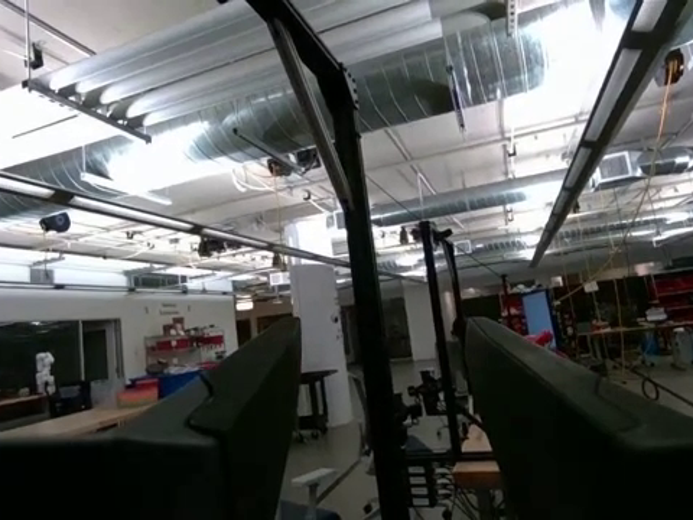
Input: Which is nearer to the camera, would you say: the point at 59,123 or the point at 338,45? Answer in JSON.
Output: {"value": "point at 338,45"}
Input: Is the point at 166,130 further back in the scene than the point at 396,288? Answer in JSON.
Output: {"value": false}
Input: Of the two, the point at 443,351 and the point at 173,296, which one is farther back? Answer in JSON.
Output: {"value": "point at 173,296"}
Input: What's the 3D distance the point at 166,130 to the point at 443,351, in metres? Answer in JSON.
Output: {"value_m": 2.1}
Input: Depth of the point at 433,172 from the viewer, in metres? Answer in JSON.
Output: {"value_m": 5.0}
